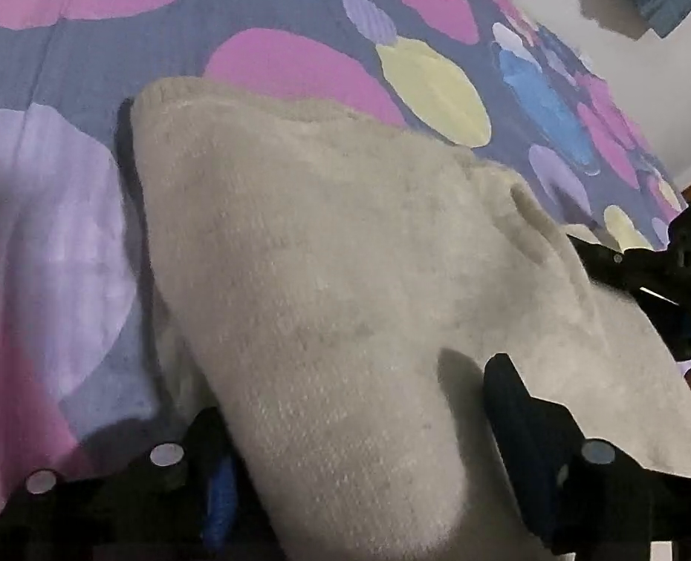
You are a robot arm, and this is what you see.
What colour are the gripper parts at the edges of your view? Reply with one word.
Black
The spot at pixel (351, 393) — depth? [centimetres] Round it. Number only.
9
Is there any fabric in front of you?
Yes, there is.
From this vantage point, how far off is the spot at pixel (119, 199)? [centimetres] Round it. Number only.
11
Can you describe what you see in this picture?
Black gripper parts are around a beige knitted cloth item lying on a bluish-grey fabric with colourful oval spots.
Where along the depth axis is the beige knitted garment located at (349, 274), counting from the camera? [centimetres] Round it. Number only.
11
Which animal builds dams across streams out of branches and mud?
A beaver.
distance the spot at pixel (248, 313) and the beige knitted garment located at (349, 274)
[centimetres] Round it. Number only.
3
